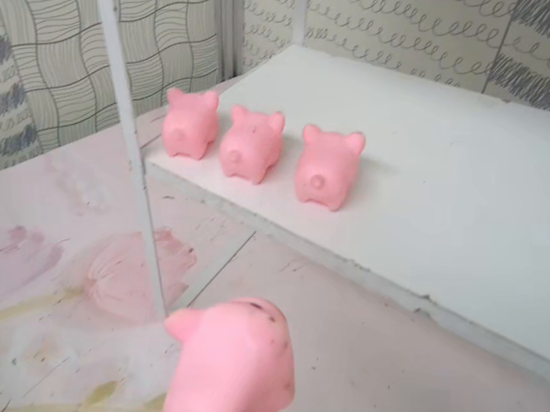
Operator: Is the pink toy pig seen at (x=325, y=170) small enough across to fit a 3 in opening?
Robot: yes
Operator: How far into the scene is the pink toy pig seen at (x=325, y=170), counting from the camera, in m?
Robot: 0.209 m
